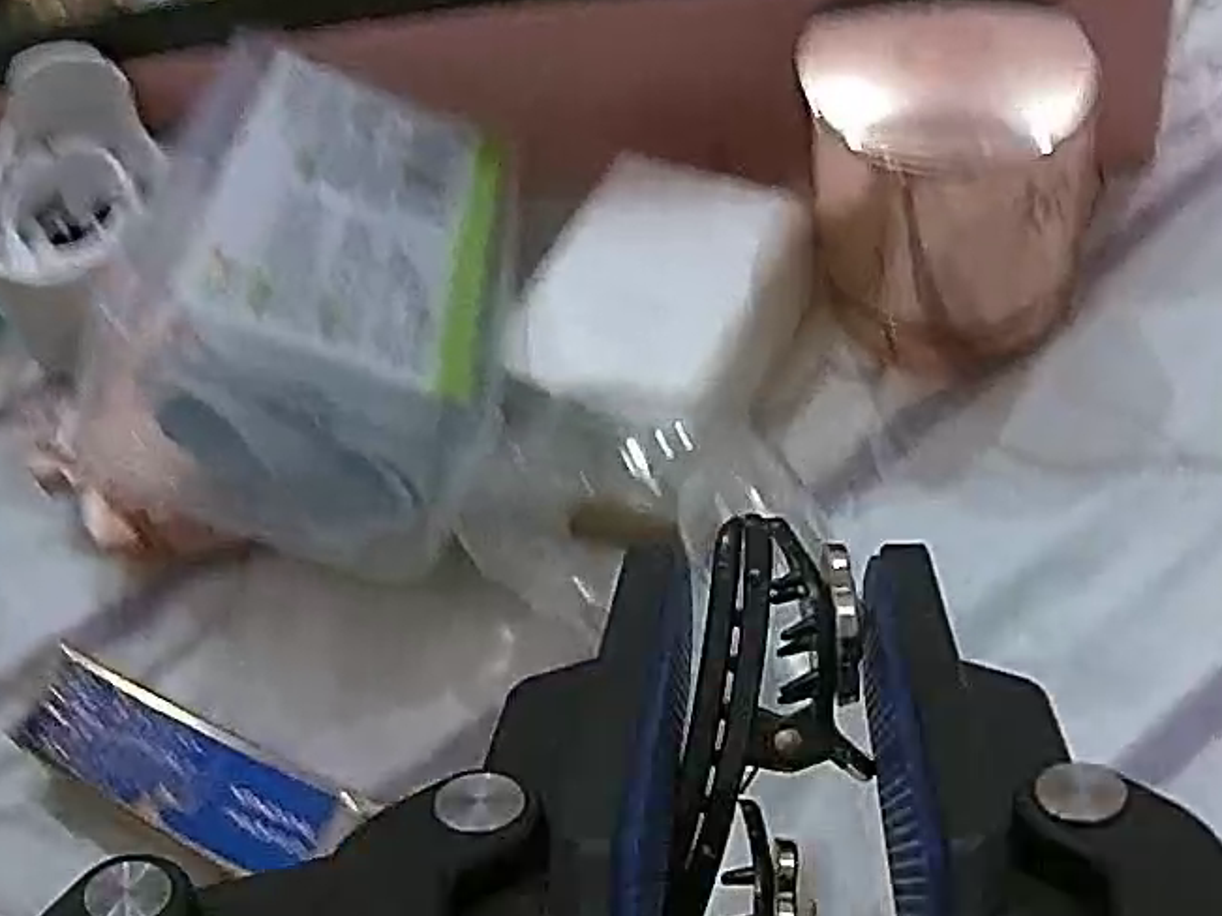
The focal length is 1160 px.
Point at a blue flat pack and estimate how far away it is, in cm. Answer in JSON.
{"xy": [173, 753], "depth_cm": 14.9}
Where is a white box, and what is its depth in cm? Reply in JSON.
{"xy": [659, 301], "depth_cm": 18.7}
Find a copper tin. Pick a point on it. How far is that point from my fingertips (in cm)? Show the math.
Where the fingertips would meet: at (777, 614), depth ~ 12.9 cm
Copper tin: at (947, 190), depth ~ 16.6 cm
Forward = object depth - fingertip depth = 16.6 - 12.9 = 3.7 cm
Right of the fingertips ~ 2.5 cm
Down from the fingertips ~ -5.2 cm
Distance = sqrt(forward**2 + right**2 + down**2) = sqrt(3.7**2 + 2.5**2 + (-5.2)**2) = 6.9 cm
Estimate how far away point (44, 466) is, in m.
0.183
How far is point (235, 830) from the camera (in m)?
0.141
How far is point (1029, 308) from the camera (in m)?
0.188
